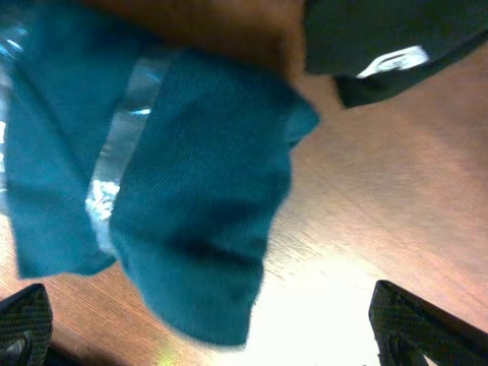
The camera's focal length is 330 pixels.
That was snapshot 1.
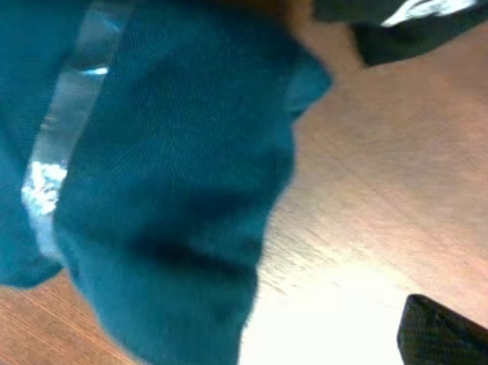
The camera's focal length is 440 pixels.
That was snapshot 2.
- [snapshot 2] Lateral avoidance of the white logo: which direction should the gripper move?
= left
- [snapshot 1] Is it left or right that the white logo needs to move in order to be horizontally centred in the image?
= left
